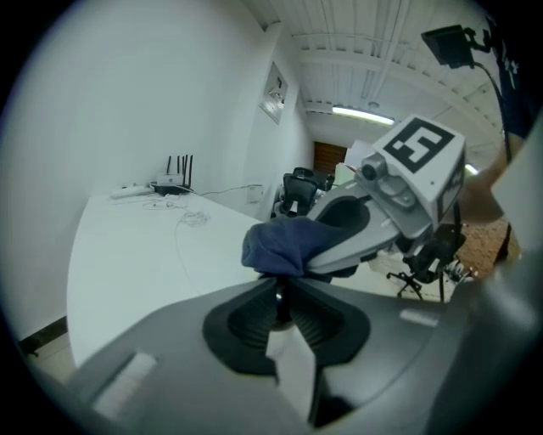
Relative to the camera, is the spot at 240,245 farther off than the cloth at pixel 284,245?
yes
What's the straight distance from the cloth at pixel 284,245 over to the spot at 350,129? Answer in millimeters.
Roughly 3918 mm in a straight line.
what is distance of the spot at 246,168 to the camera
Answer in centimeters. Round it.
The camera is 116 cm from the spot at 246,168.
